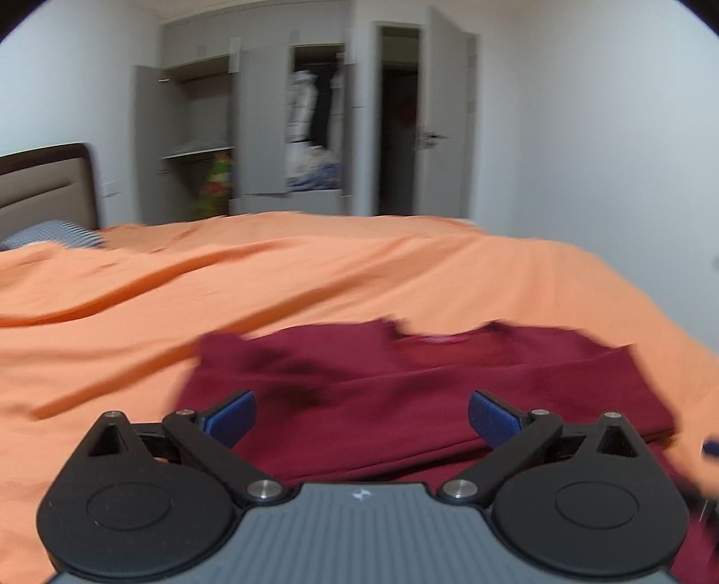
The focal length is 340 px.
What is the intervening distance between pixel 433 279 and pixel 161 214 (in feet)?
9.37

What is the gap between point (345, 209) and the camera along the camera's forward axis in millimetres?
2697

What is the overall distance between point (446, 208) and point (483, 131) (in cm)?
79.6

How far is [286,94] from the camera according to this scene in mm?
2249

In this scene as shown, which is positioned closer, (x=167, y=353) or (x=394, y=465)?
(x=394, y=465)

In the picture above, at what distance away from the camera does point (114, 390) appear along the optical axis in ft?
0.84

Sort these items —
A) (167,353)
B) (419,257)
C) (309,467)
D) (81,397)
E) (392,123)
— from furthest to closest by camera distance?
1. (392,123)
2. (419,257)
3. (167,353)
4. (81,397)
5. (309,467)

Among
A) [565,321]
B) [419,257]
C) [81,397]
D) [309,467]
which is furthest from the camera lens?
[419,257]

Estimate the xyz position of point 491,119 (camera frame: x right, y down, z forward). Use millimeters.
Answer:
(1083, -1610, 2348)

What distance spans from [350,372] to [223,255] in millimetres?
403

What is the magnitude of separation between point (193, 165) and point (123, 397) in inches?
131.02

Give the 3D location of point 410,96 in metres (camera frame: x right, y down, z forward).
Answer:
(0.576, -2.545, 3.386)

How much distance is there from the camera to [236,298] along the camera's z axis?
1.368 ft

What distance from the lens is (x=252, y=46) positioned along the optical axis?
2.00 m

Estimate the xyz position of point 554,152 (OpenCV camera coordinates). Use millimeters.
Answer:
(1347, -1114, 1892)

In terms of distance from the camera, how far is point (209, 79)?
2457 millimetres

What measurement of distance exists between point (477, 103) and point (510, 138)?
0.41m

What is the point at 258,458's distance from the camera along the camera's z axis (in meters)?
0.18

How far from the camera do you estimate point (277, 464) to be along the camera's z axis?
17.7cm

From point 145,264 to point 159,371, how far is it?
32.2 centimetres

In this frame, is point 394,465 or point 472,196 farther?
point 472,196

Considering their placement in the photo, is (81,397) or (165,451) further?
(81,397)

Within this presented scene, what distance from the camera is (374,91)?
228.0cm
